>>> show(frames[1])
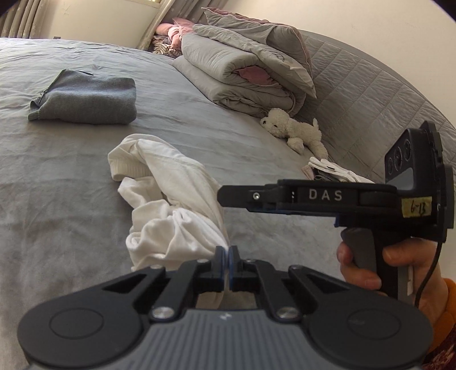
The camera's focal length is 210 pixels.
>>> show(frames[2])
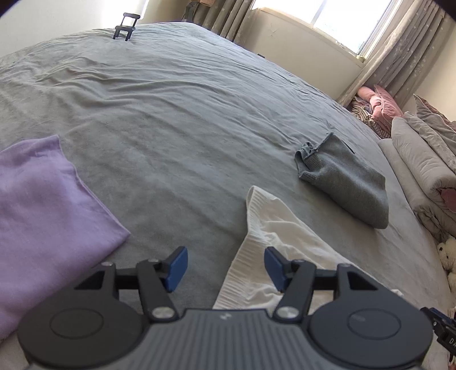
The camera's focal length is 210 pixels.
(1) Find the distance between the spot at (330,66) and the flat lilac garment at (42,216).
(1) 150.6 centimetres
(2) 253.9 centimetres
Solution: 2
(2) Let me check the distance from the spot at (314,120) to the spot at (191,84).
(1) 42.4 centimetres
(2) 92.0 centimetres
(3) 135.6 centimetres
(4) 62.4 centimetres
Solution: 1
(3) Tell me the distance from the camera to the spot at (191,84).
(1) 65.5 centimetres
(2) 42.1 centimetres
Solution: 2
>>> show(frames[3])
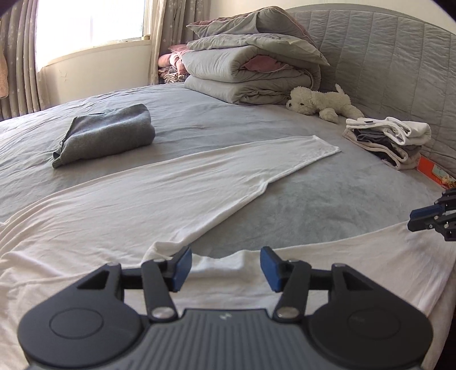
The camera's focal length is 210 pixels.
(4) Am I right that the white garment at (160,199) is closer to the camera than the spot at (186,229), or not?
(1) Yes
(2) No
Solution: 2
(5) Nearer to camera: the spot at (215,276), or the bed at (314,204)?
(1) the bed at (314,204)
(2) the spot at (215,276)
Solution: 2
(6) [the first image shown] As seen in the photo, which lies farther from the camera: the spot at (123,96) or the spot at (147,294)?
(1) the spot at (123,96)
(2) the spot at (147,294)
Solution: 1
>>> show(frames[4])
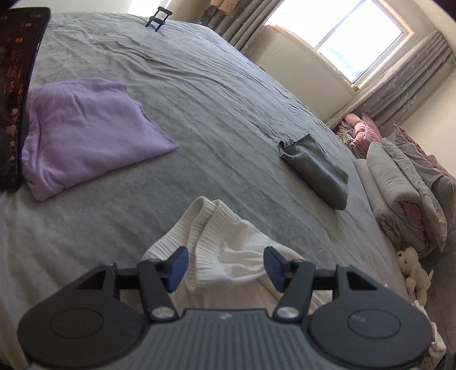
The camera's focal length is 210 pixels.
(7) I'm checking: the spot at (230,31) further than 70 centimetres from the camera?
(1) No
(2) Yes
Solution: 2
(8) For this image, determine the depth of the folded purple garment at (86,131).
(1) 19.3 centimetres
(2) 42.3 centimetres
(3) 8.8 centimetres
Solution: 1
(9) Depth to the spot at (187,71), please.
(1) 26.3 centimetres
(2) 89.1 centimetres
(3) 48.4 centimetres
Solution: 3
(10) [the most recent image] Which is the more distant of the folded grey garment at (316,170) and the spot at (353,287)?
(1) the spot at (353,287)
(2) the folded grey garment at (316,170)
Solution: 2
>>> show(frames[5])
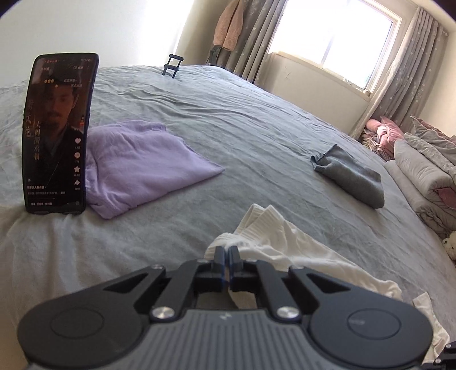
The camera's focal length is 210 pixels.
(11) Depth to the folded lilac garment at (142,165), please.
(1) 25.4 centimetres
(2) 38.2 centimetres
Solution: 1
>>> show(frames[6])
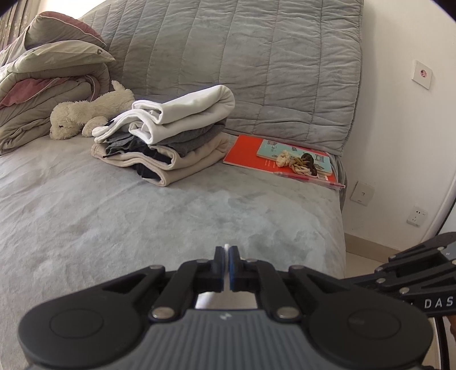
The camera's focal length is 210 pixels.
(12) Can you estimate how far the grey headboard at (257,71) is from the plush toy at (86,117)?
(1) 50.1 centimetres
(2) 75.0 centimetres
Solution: 1
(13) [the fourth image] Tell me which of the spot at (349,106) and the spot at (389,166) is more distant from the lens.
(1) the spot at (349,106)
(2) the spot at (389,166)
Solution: 1
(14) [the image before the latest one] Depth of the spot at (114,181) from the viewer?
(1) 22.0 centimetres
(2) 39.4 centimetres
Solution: 1
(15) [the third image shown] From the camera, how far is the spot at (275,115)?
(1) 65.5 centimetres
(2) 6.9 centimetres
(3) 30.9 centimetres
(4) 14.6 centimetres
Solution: 1
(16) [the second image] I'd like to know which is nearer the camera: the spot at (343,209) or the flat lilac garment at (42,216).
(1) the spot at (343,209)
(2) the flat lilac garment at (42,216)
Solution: 2
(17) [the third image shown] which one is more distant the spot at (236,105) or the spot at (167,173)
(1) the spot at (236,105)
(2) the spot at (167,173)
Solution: 1
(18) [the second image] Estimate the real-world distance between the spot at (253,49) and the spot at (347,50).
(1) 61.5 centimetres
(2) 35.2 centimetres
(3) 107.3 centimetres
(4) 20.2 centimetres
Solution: 3
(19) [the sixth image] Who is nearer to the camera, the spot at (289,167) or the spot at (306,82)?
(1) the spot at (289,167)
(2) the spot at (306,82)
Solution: 1
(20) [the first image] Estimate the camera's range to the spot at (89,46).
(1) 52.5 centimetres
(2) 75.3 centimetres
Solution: 2
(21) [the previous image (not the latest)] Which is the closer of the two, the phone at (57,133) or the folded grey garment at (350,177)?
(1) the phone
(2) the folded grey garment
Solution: 1
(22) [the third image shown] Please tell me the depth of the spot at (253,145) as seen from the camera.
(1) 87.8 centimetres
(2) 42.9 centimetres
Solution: 2
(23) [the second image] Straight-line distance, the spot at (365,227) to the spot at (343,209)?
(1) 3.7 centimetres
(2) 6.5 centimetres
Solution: 2
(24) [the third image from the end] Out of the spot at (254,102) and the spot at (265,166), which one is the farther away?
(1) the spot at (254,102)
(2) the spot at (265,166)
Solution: 1
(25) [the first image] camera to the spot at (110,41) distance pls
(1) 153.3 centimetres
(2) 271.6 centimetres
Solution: 1
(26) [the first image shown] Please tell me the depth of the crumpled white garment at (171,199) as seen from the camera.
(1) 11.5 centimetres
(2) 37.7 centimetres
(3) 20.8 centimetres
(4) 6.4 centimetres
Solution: 3
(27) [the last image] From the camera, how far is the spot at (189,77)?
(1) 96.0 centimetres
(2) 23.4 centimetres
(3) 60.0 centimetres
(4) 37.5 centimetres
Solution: 3
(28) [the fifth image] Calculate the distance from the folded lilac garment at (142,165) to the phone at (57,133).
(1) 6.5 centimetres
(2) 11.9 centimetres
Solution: 2
